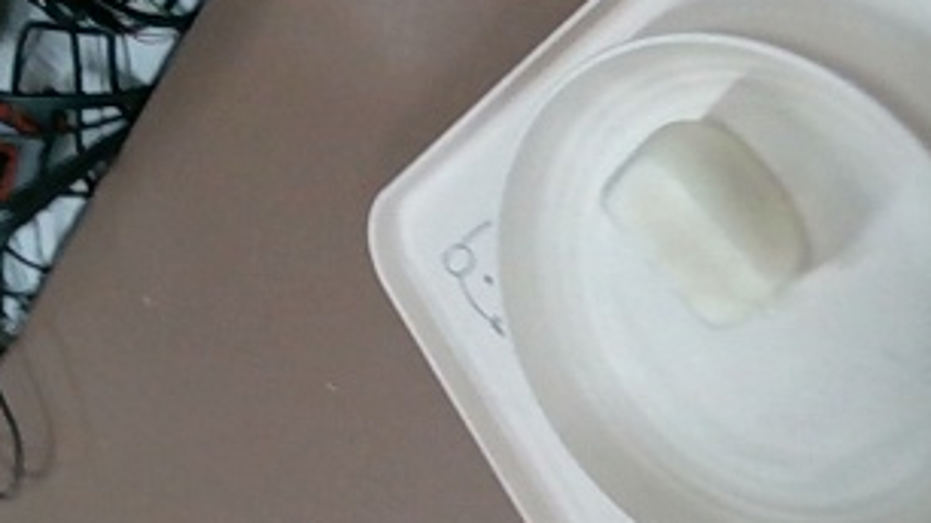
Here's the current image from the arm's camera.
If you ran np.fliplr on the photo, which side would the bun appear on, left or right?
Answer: left
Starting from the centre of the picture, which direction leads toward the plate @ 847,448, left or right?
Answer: right
